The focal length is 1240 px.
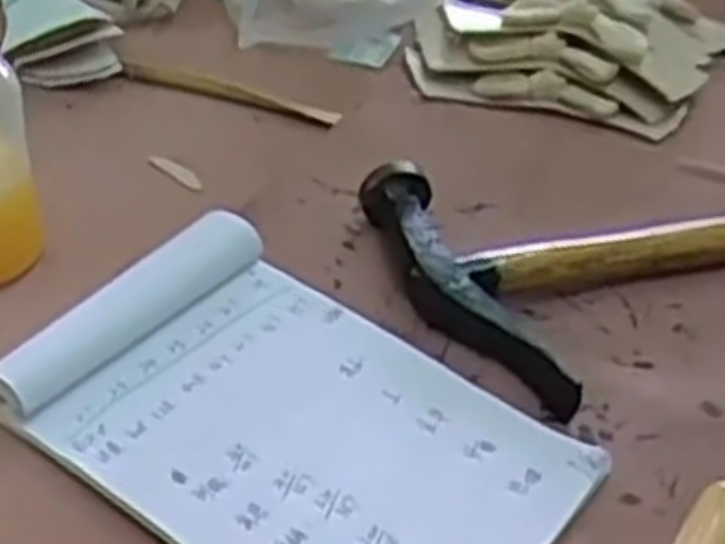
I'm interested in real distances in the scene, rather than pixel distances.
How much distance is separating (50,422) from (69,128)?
21.9cm

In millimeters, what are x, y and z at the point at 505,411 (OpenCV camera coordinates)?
(57, 56, 500)

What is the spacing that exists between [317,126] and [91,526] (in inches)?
11.24

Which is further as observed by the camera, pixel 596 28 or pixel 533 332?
pixel 596 28

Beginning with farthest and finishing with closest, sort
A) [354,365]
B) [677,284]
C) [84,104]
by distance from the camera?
[84,104], [677,284], [354,365]

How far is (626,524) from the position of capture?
46.8 cm

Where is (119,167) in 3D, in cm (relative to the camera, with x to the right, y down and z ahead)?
(-12.3, -5.3, 62.0)

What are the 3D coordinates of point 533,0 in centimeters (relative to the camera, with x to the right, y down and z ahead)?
(10.0, -15.9, 72.3)

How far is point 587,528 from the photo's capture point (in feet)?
1.517

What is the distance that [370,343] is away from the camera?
1.716 ft

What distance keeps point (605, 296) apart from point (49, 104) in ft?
1.014

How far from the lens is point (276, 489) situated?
0.459 metres

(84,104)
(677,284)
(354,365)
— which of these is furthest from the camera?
(84,104)

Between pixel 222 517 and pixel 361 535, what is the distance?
5.0cm

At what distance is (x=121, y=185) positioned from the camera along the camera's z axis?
61.0 centimetres

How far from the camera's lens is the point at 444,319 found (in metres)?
0.535

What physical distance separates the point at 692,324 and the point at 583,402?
8.5cm

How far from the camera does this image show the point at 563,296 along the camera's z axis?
1.861 feet

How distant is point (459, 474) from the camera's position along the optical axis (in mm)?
478

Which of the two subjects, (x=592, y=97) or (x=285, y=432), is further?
(x=592, y=97)

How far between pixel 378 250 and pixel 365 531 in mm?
161

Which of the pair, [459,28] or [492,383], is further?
[459,28]

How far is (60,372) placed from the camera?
477 mm
